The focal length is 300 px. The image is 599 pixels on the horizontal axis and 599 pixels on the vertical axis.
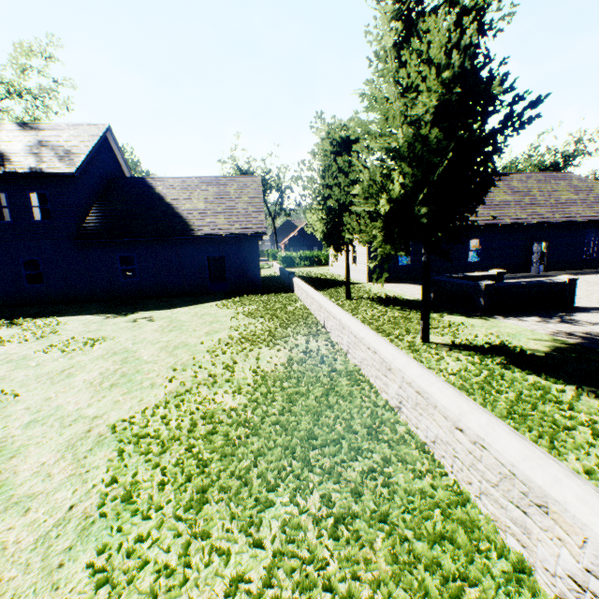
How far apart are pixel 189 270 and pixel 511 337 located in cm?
1600

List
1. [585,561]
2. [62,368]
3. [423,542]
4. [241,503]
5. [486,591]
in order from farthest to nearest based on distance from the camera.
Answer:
[62,368] → [241,503] → [423,542] → [486,591] → [585,561]

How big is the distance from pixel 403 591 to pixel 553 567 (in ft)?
3.41

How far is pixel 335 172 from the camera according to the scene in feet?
39.8

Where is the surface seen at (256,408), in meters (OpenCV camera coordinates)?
(-0.67, 1.72, 4.71)

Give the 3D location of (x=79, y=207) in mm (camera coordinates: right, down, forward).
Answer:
(-12557, -5252, 17062)

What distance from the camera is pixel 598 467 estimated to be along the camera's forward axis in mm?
3217

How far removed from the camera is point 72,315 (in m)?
12.9

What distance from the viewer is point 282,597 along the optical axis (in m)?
2.15

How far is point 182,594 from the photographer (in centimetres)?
221

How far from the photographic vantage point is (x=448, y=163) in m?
5.90

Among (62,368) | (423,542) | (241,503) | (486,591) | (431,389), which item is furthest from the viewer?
(62,368)

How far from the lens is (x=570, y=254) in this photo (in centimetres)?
2130

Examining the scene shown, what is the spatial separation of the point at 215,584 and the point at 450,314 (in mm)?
9968

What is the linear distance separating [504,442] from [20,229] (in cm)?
2243

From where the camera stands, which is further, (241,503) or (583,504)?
(241,503)

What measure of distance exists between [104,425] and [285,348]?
4.00 m

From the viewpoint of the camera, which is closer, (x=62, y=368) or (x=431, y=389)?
(x=431, y=389)

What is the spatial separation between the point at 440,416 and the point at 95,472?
402 centimetres

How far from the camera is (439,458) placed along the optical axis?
3.38 m

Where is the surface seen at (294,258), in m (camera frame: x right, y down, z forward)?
(-0.64, -5.09, 37.44)

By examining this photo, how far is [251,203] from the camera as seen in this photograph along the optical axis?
65.2 ft
